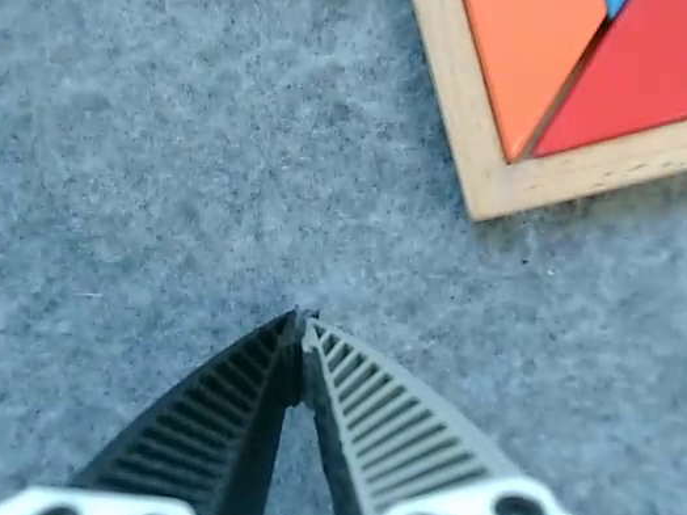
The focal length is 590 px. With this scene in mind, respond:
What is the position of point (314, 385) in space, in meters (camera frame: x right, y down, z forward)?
(-0.006, 0.024, 0.111)

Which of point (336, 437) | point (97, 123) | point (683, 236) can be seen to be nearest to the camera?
point (336, 437)

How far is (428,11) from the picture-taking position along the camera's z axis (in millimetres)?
123

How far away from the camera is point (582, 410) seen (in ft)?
0.400

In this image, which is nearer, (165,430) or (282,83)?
(165,430)

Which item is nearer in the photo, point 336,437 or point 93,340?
point 336,437

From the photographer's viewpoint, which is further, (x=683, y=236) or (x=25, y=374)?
(x=25, y=374)

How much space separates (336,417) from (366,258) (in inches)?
1.71

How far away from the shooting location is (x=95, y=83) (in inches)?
5.54

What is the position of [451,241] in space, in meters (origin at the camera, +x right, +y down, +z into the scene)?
(0.023, -0.003, 0.127)

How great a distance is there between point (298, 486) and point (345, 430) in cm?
4.7

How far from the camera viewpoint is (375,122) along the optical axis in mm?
130

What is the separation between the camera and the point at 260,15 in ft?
0.442

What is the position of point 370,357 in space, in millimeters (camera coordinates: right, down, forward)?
(5, 18, 107)

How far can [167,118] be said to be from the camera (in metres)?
0.137

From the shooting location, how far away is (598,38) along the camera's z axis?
115 mm

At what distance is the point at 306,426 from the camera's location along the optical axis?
0.131m

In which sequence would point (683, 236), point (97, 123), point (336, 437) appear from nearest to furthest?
1. point (336, 437)
2. point (683, 236)
3. point (97, 123)

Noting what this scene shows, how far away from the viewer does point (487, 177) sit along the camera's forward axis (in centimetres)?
11.9

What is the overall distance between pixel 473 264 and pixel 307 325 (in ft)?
0.123

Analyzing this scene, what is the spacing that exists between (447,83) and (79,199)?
0.090 m

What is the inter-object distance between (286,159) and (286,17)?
0.107ft
